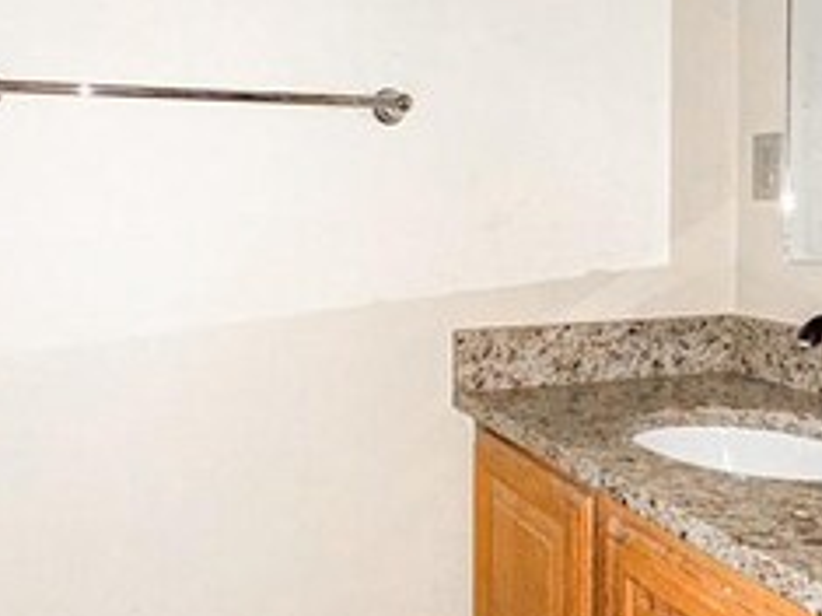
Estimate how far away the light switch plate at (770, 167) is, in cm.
203.5
